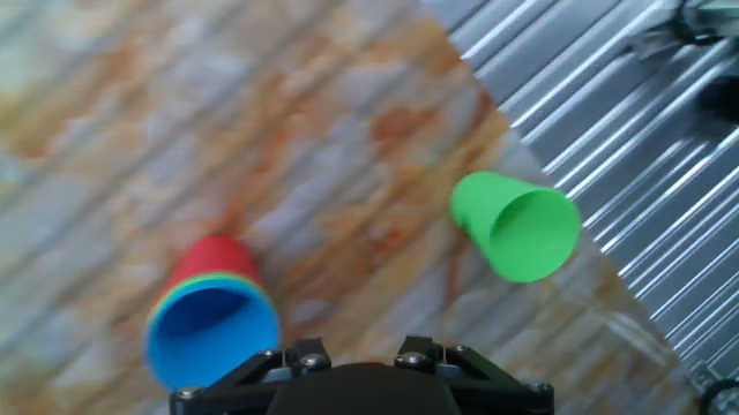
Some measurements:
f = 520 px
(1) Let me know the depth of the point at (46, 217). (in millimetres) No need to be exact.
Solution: 371
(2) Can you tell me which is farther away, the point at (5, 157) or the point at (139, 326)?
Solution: point at (139, 326)
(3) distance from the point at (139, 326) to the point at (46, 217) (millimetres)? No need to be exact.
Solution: 107
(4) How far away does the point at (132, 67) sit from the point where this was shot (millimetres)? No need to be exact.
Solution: 360
